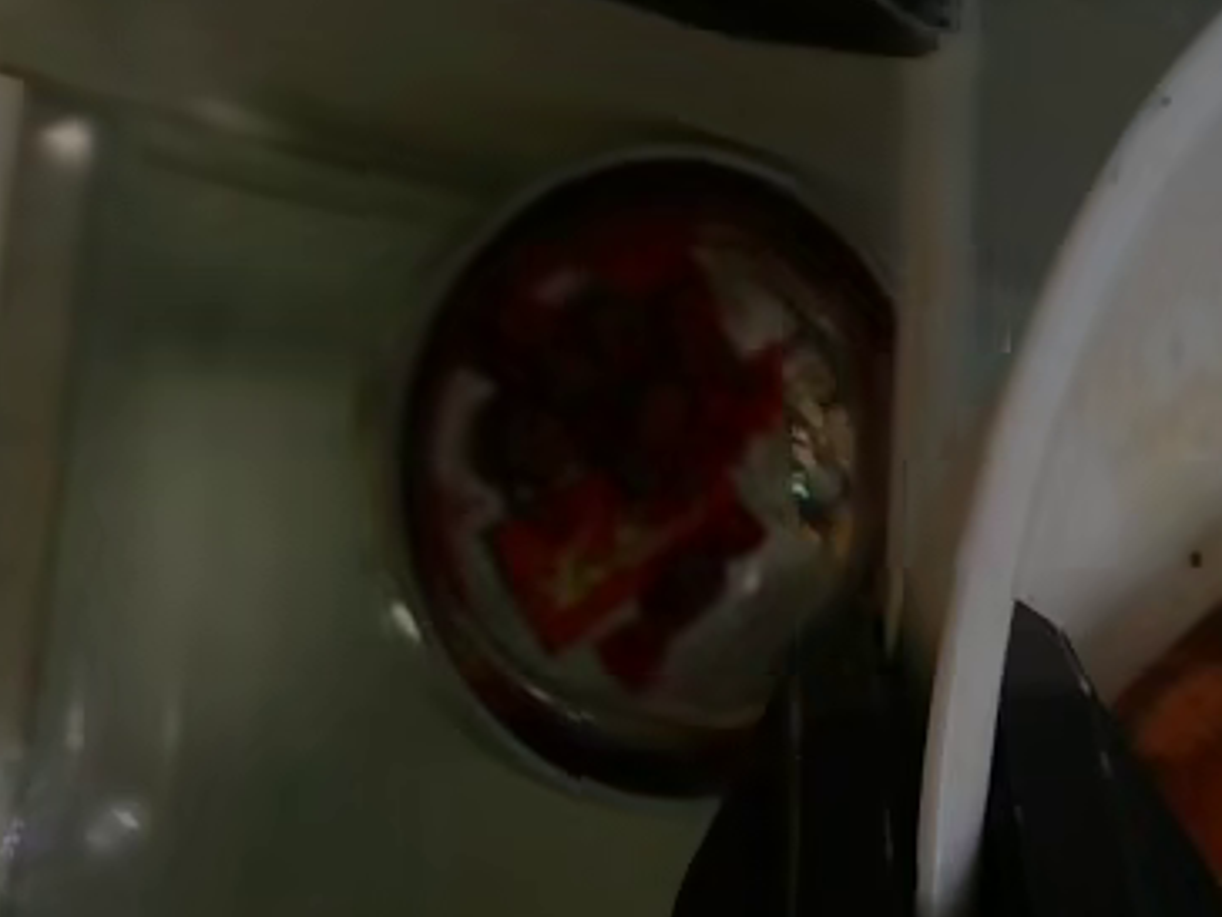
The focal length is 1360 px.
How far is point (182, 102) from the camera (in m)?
0.365
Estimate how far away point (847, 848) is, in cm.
7.2
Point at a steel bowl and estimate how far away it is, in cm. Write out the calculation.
Pixel: (636, 458)
Edge pixels: (475, 692), (808, 209)
Size in pixels = √((808 − 475)² + (692 − 209)²) = 587 px
Actual size ≈ 16.4 cm
Depth = focal length × actual size / size in pixels = 1360 × 16.4 / 587 = 38.0 cm
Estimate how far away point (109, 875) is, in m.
0.342
